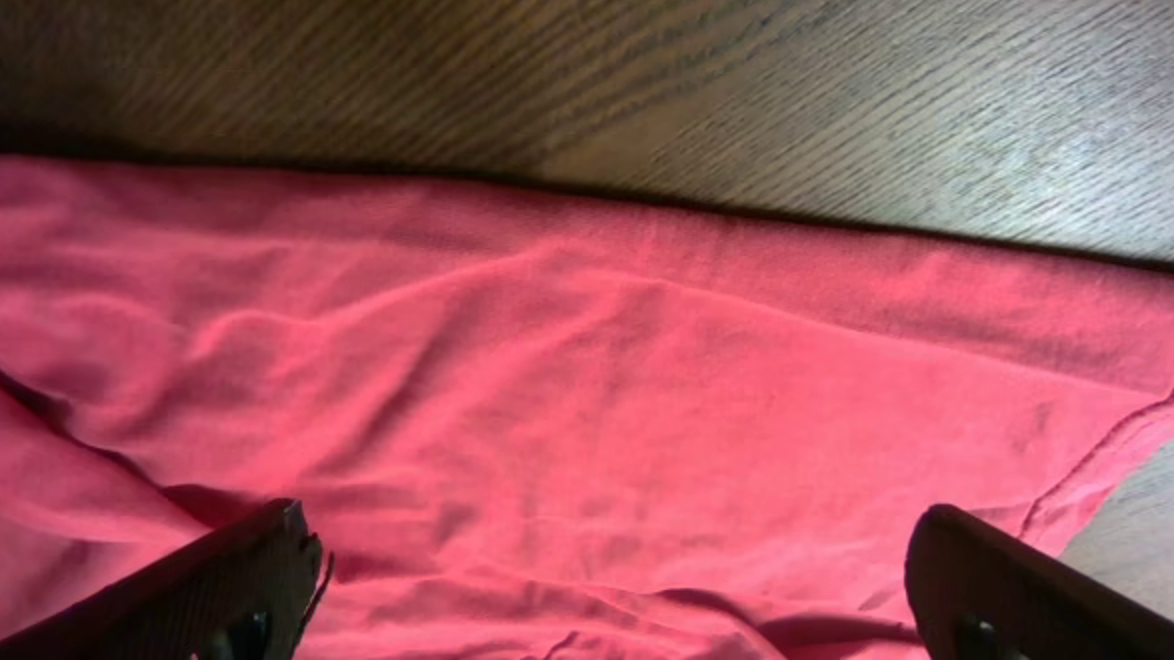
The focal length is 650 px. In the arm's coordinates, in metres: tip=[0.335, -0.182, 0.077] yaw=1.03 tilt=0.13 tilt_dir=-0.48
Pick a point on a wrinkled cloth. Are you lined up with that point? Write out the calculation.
Wrinkled cloth: at (613, 413)
Where the gripper would land: (609, 260)
Error right in the picture ≈ 0.001 m
Error up in the picture ≈ -0.053 m
Picture right, in the arm's axes = (cos(yaw), sin(yaw)) = (cos(1.03), sin(1.03)) = (0.515, 0.857)
Picture up, in the arm's axes = (-sin(yaw), cos(yaw)) = (-0.857, 0.515)
Move = error right × picture right + error up × picture up = 0.001 × (0.515, 0.857) + (-0.053) × (-0.857, 0.515) = (0.046, -0.026) m
Goal = tip + move = (0.335, -0.182) + (0.046, -0.026) = (0.381, -0.208) m
Length of the move = √(0.046² + (-0.026)²) = 0.053 m
Lined up (within 0.02 m)? 0.053 ≥ 0.02, so no
